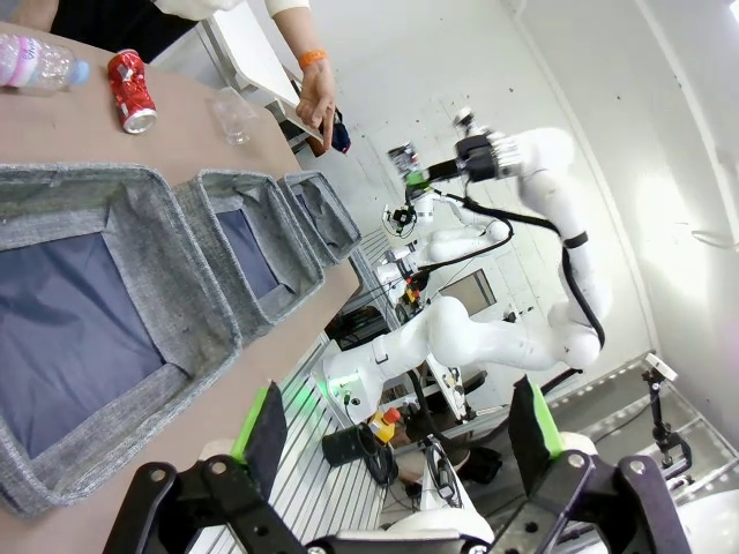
### Depth of the surface at x=637, y=434 from the viewer? Reply in plain English.
The depth of the surface at x=637, y=434 is 2.83 m.

### Estimate the distance from the camera to the surface at x=128, y=389. Reply in plain English.
The z-distance from the camera to the surface at x=128, y=389 is 0.34 m.

### Guess how far the surface at x=698, y=398 is from the lens. Reply in plain English.
From where the picture was taken, the surface at x=698, y=398 is about 2.75 m away.

### Estimate how far from the lens the surface at x=644, y=256 is. Reply in plain English.
Looking through the camera, the surface at x=644, y=256 is about 3.04 m away.

### How far does the surface at x=163, y=259 lie from the point of view of this shot? Reply in plain English.
From the lens, the surface at x=163, y=259 is about 0.42 m away.

### Would the surface at x=343, y=57 be farther from the viewpoint than the surface at x=144, y=193? Return a boolean.
True

